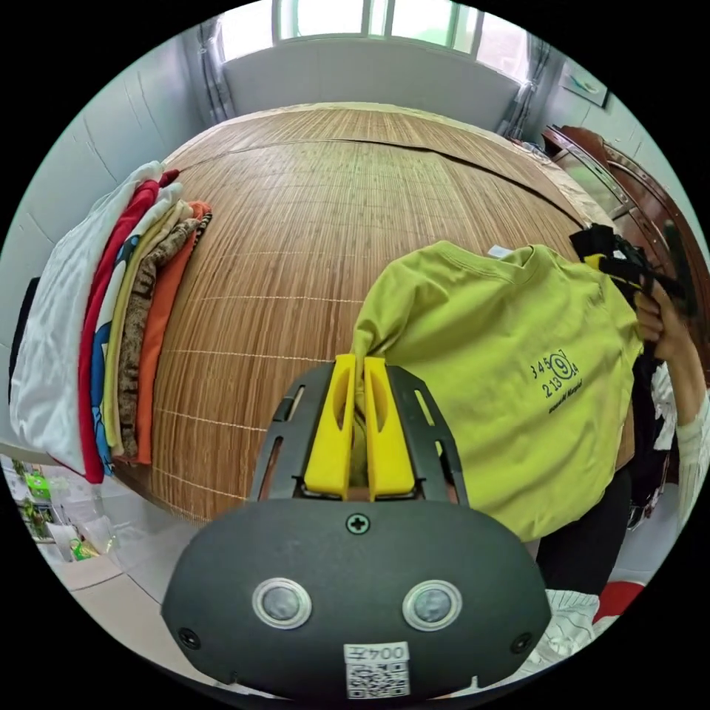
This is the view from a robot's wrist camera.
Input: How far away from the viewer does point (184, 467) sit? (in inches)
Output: Approximately 6.2 inches
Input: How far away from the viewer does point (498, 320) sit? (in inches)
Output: Approximately 8.7 inches
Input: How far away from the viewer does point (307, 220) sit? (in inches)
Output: Approximately 10.4 inches
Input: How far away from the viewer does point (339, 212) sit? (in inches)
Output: Approximately 10.7 inches
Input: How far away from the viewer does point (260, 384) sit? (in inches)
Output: Approximately 7.6 inches
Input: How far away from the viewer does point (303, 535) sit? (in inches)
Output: Approximately 1.7 inches
